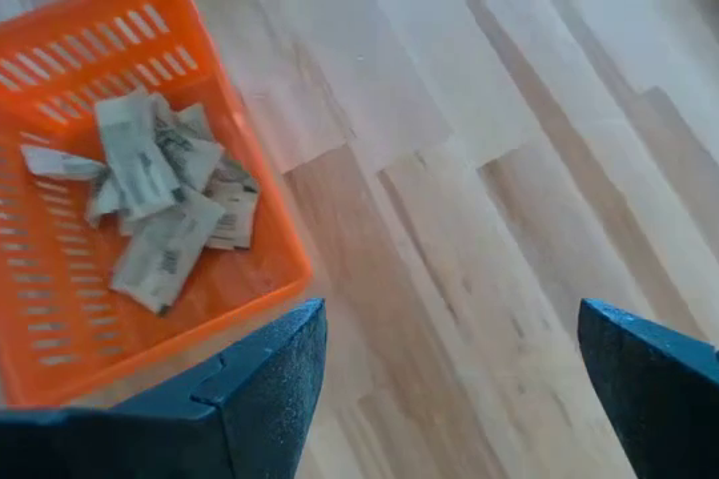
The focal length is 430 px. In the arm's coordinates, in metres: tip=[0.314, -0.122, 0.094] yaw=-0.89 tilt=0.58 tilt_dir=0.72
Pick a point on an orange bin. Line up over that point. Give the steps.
Orange bin: at (87, 48)
Where the gripper would land: (445, 326)
Offset right in the picture ≈ -0.163 m
Offset up in the picture ≈ 0.122 m
Picture right, in the arm's axes = (cos(yaw), sin(yaw)) = (cos(-0.89), sin(-0.89)) = (0.629, -0.777)
Picture up, in the arm's axes = (-sin(yaw), cos(yaw)) = (0.777, 0.629)
Move = offset right × picture right + offset up × picture up = -0.163 × (0.629, -0.777) + 0.122 × (0.777, 0.629) = (-0.008, 0.203) m
New position = tip + move = (0.314, -0.122) + (-0.008, 0.203) = (0.306, 0.081) m
Distance to move = √((-0.008)² + 0.203²) = 0.203 m
Lined up before moving (within 0.02 m)? 0.203 ≥ 0.02, so no
